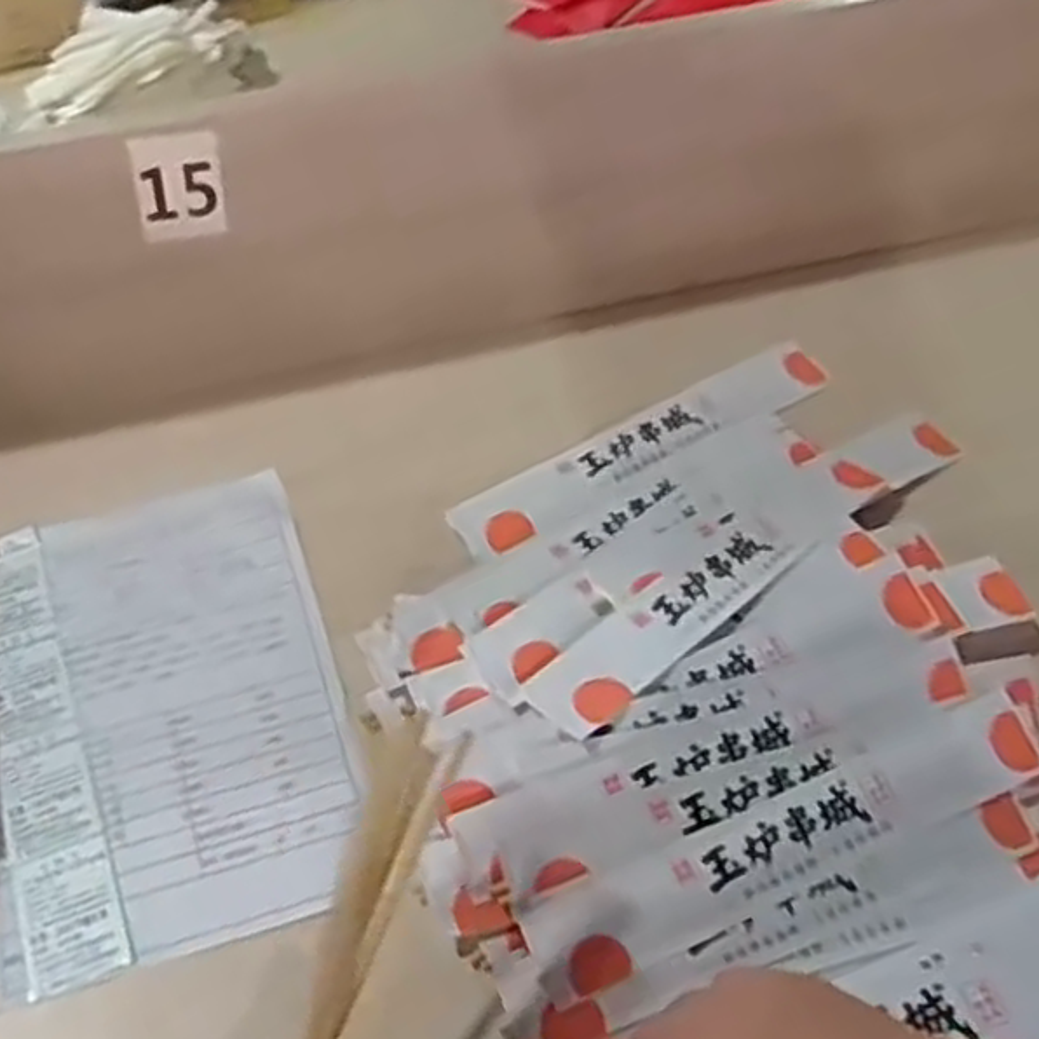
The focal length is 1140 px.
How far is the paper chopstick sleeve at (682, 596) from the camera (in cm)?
65.3
